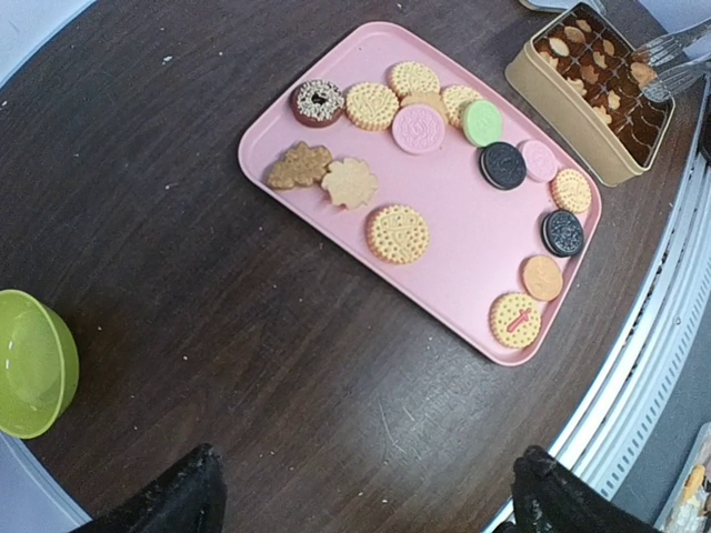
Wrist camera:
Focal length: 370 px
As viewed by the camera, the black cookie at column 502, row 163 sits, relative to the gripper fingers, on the right.
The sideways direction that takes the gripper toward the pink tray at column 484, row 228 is right.
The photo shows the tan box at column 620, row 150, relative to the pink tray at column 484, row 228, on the right.
